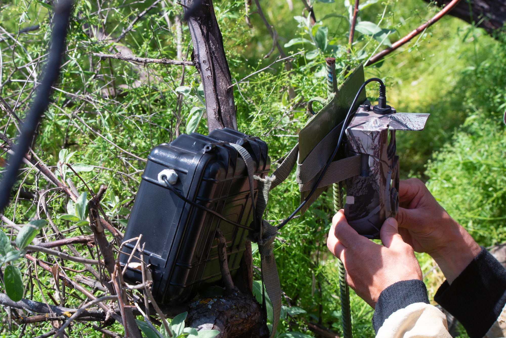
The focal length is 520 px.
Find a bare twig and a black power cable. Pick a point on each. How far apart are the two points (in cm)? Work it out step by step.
Bare twig: pixel (144, 59), depth ≈ 81.5 cm
Black power cable: pixel (339, 139), depth ≈ 75.1 cm
Offset in the image plane ≈ 32.3 cm
Depth offset = 81.5 − 75.1 = 6.4 cm
Distance = √(offset in the image plane² + depth offset²) = √(32.3² + 6.4²) = 32.9 cm
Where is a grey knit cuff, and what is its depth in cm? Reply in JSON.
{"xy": [398, 299], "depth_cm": 71.4}
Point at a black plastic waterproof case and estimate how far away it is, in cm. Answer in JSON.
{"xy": [186, 222], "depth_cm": 67.2}
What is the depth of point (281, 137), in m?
1.104
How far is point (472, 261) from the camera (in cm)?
97.6
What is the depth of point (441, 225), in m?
0.945
